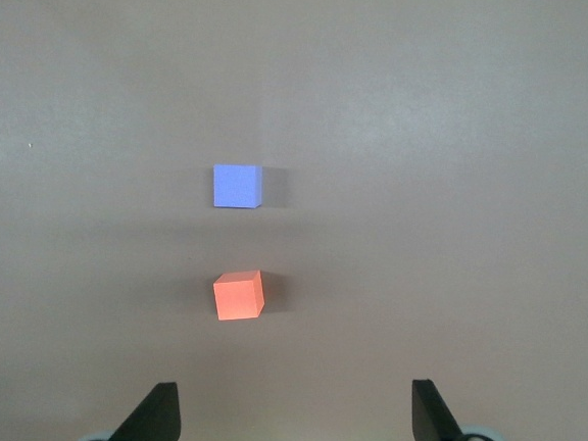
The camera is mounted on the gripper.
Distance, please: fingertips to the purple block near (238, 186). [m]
0.445 m.
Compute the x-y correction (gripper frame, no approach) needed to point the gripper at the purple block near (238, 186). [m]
Left 0.106 m, up 0.094 m.
